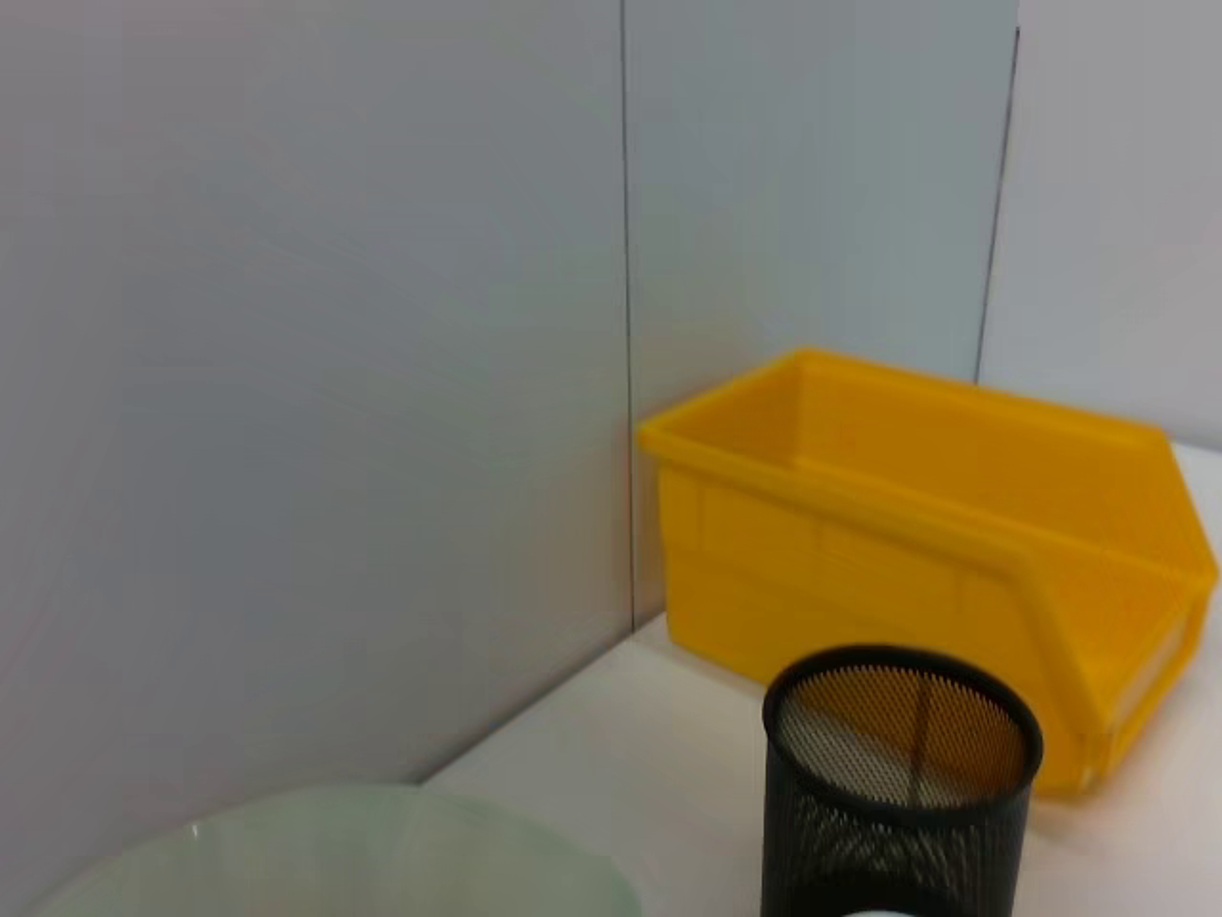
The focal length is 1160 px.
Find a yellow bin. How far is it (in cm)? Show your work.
Location: (850, 501)
Endpoints: (662, 508), (1199, 632)
Span in pixels = √((1199 − 662)² + (632 − 508)²) = 551 px
True span ≈ 23.8 cm
Distance from the camera = focal length × true span ÷ span in pixels = 1160 × 23.8 ÷ 551 = 50.1 cm
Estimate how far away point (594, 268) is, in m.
0.503
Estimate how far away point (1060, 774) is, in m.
0.443
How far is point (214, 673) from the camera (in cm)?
40.1
